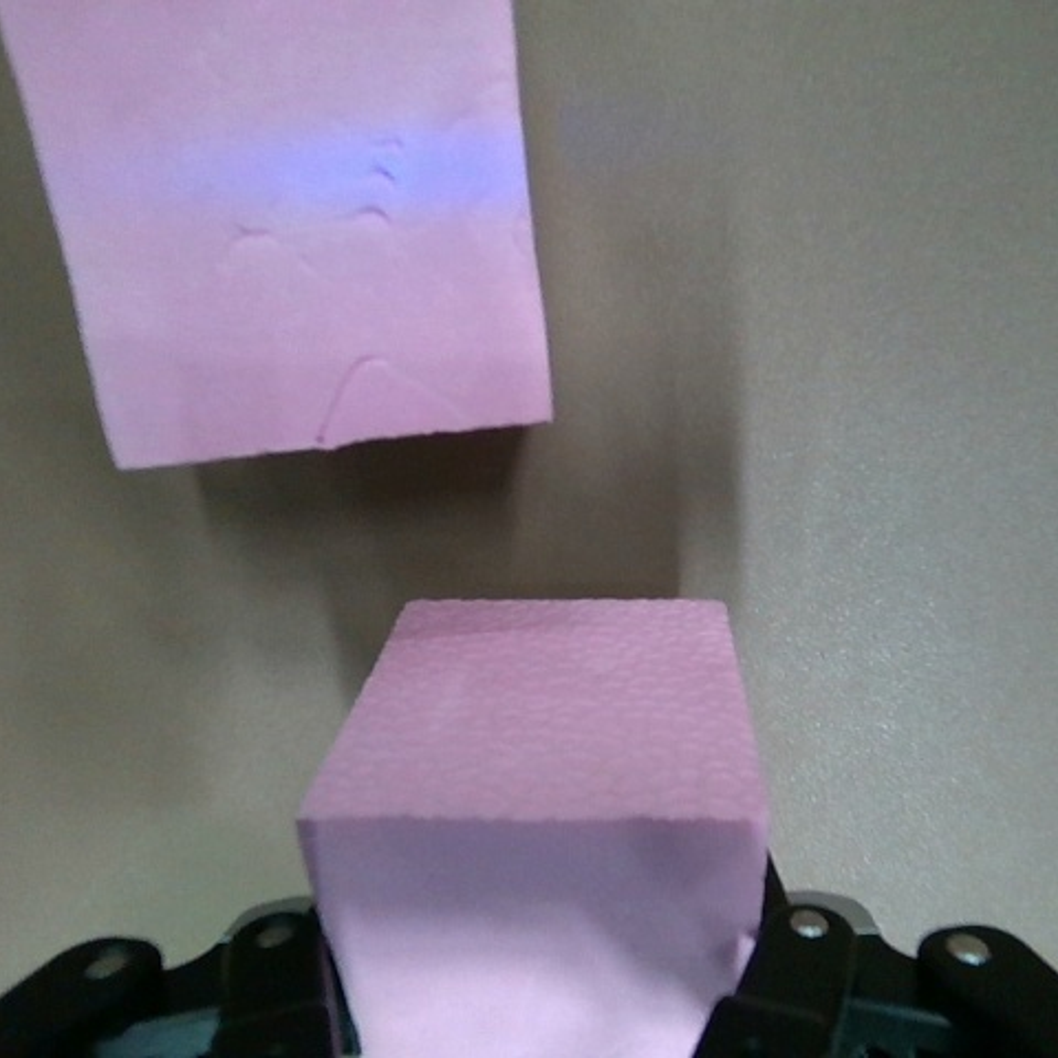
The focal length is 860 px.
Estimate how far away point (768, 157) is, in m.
0.160
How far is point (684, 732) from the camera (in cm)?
11.7
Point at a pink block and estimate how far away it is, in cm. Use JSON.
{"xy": [536, 816], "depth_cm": 10.1}
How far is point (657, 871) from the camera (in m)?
0.104
